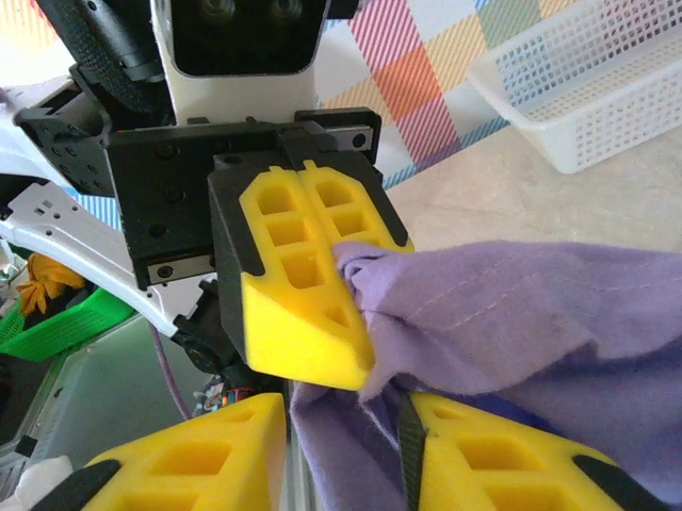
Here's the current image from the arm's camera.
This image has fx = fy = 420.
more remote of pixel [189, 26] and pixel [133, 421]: pixel [133, 421]
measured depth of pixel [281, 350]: 4.2 in
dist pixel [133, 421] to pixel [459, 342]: 25.8 in
